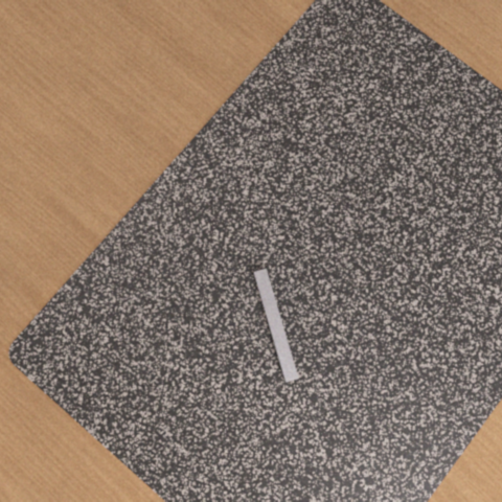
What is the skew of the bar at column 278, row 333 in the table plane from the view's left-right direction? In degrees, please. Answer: Roughly 74 deg.
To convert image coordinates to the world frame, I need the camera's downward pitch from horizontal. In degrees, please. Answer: Roughly 82 deg.
